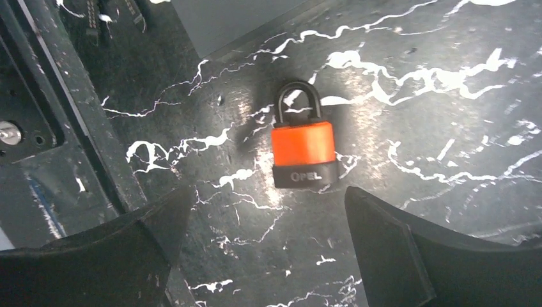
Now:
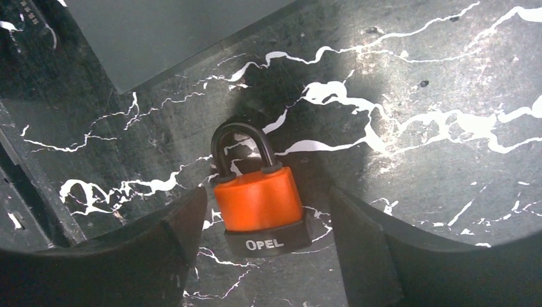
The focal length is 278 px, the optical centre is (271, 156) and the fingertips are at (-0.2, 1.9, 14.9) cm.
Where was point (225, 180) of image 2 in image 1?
[281, 125]
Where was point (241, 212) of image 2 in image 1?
[290, 150]
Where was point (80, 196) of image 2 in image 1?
[144, 155]
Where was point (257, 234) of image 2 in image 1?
[301, 168]
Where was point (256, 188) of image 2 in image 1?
[305, 132]
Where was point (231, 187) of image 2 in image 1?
[286, 130]
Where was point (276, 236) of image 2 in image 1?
[316, 170]
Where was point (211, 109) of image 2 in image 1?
[258, 76]
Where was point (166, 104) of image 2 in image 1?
[223, 73]
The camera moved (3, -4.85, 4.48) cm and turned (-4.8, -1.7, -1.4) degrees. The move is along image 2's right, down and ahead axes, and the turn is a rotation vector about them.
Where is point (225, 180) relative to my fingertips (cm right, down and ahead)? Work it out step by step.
In image 1: (281, 125)
Lens distortion: small
Corrected for the turn = (281, 125) rotated by (4.8, 1.7, 1.4) degrees = (291, 101)
Parallax in y = 101 - 180 = -79 px
Pixels from centre = 101 - 156 = -55 px
Depth = (focal length × move down - pixels from centre × move ahead) / parallax = (278 × (-4.85) - (-55) × 4.48) / (-79) = (-1348.3 - (-246.4)) / (-79) = -1101.9 / (-79) = 13.9 cm
Right of the camera = (x - centre x) × depth / focal length = (225 - 271) × 13.9 / 278 = -2.3 cm
Down from the camera = (y - centre y) × depth / focal length = (180 - 156) × 13.9 / 278 = 1.2 cm
From the fingertips = (right, down, depth) - fingertips = (-2.3, 1.2, 13.9) - (-0.2, 1.9, 14.9) = (-2.1, -0.7, -1.0) cm
Between the fingers? maybe
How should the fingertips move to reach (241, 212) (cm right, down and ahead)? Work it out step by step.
In image 1: (290, 150)
Lens distortion: small
Corrected for the turn = (290, 150) rotated by (4.8, 1.7, 1.4) degrees = (299, 127)
Parallax in y = 127 - 212 = -85 px
Pixels from centre = 127 - 156 = -29 px
Depth = (focal length × move down - pixels from centre × move ahead) / parallax = (278 × (-4.85) - (-29) × 4.48) / (-85) = (-1348.3 - (-129.92)) / (-85) = -1218.38 / (-85) = 14.3 cm
Right of the camera = (x - centre x) × depth / focal length = (241 - 271) × 14.3 / 278 = -1.5 cm
Down from the camera = (y - centre y) × depth / focal length = (212 - 156) × 14.3 / 278 = 2.9 cm
From the fingertips = (right, down, depth) - fingertips = (-1.5, 2.9, 14.3) - (-0.2, 1.9, 14.9) = (-1.3, 1.0, -0.6) cm
Between the fingers? yes
